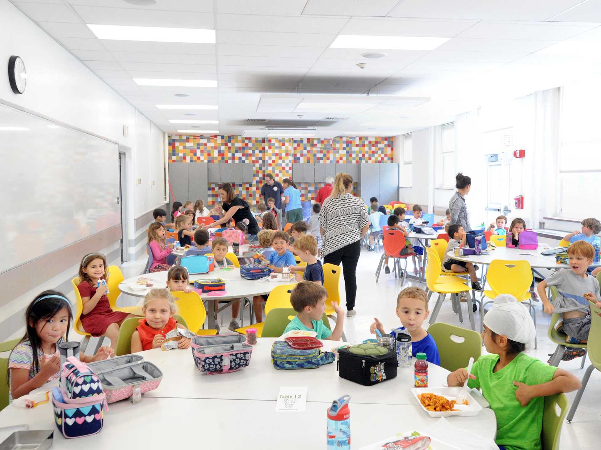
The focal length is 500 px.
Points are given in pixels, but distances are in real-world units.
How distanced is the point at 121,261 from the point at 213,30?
200 inches

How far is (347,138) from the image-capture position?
14433 mm

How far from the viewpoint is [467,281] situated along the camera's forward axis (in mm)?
5193

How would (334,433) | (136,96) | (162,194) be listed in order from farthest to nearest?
(162,194)
(136,96)
(334,433)

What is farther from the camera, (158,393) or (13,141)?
(13,141)

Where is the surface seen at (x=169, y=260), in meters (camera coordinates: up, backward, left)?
(-0.39, -5.35, 1.41)

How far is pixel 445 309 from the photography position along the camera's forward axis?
5.69 meters

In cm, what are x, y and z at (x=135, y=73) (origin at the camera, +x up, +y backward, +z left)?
(186, -607, 202)

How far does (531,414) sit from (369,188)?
40.7 ft

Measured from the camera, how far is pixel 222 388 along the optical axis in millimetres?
1866

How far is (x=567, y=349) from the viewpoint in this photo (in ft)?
11.2

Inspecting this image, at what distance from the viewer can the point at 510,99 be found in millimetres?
8230

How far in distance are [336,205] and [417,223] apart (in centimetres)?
384

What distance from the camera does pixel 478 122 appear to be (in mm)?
9434

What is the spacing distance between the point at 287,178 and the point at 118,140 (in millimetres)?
4078

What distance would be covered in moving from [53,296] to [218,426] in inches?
42.6

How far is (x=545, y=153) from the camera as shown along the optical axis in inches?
297

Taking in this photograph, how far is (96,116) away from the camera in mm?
6130

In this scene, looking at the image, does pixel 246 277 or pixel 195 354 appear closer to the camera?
pixel 195 354

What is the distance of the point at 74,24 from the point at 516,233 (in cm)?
495

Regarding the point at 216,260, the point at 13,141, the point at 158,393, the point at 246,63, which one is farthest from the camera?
the point at 246,63

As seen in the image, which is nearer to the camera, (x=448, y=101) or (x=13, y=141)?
(x=13, y=141)

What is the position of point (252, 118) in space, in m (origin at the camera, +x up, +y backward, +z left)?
(2.21, -10.25, 0.98)
